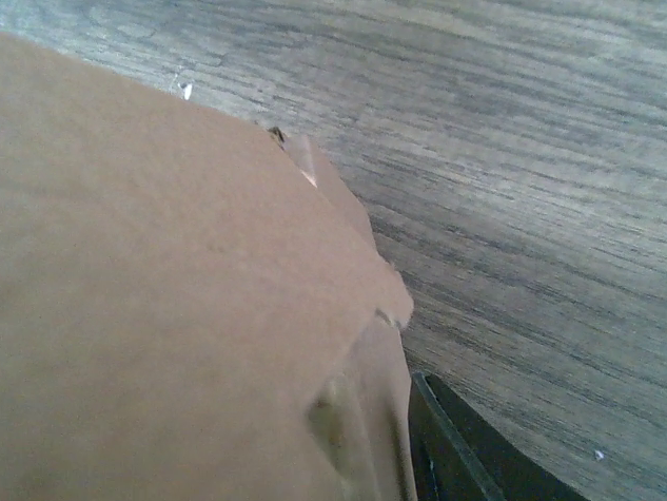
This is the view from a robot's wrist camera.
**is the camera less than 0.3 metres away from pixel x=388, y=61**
Yes

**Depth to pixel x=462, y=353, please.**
13.4 centimetres

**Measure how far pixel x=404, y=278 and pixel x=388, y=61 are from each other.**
8.5 centimetres

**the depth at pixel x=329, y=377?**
8.9 centimetres

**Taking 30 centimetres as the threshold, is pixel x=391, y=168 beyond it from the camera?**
No

